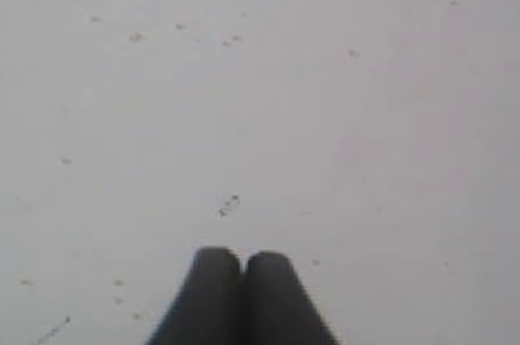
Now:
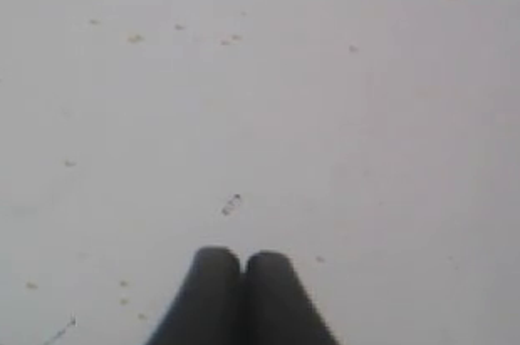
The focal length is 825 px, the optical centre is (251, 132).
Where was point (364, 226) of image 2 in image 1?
[361, 230]
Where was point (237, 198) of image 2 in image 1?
[234, 199]
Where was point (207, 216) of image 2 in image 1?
[204, 217]
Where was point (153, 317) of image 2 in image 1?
[148, 316]
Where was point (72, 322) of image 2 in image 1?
[67, 320]
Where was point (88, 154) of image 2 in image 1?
[86, 152]
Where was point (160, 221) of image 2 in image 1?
[157, 221]
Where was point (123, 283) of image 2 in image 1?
[118, 282]
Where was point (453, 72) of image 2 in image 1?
[453, 78]
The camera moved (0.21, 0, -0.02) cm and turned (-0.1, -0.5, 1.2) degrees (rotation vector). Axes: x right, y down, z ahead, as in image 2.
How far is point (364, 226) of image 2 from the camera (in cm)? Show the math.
In image 1: (361, 230)
Lens distortion: small
With the camera's turn undone = (361, 230) rotated by (0.1, 0.5, -1.2) degrees = (370, 226)
Shift in x = 370 − 364 = 6 px, too small to triangulate
Depth by eye ≈ 25.7 cm
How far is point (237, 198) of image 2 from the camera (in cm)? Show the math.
In image 1: (234, 199)
Lens distortion: small
With the camera's turn undone = (234, 199) rotated by (0.1, 0.5, -1.2) degrees = (243, 198)
Shift in x = 243 − 237 = 6 px, too small to triangulate
Depth by eye ≈ 25.7 cm
